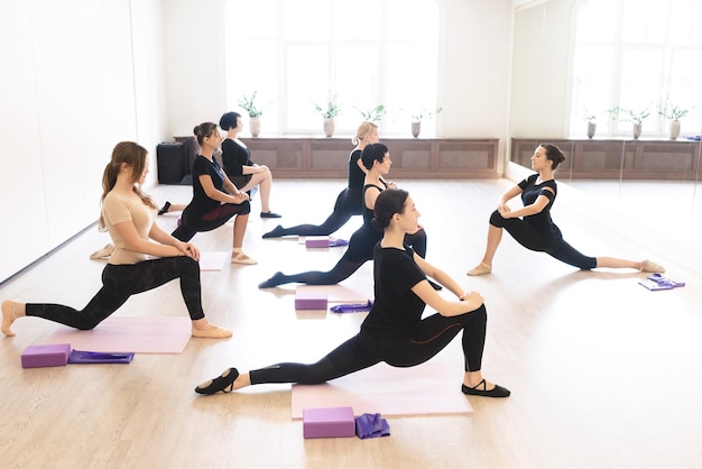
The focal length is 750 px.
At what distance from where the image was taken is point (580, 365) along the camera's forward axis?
3.76 meters

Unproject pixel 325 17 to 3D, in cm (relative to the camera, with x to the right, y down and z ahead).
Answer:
(-36, -307, 1066)

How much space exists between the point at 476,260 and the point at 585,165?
2559 millimetres

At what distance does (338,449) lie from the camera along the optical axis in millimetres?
2889

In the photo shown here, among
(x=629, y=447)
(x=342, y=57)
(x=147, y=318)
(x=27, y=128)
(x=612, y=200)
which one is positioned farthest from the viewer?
(x=342, y=57)

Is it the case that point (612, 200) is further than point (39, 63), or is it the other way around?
point (612, 200)

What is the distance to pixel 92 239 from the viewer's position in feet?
21.3

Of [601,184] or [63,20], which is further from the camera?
[601,184]

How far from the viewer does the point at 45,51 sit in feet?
19.0

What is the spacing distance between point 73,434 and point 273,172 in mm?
7473

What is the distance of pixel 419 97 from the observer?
10.8 metres

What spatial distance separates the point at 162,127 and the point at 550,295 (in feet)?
21.6

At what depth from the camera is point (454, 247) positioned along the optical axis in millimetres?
6324

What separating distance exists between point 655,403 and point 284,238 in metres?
3.90

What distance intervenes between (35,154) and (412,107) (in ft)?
20.6

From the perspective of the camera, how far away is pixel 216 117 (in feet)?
34.1

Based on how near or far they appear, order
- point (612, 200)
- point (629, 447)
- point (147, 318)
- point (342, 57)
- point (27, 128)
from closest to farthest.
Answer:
point (629, 447)
point (147, 318)
point (27, 128)
point (612, 200)
point (342, 57)

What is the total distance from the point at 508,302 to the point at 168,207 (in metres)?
3.93

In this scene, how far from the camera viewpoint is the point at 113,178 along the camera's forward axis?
3.82 metres

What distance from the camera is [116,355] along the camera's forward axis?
12.3ft

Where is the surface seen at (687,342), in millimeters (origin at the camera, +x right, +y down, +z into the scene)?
(1846, 593, 4125)

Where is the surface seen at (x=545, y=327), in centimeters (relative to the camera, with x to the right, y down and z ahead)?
(112, 53, 435)

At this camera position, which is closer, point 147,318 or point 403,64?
point 147,318
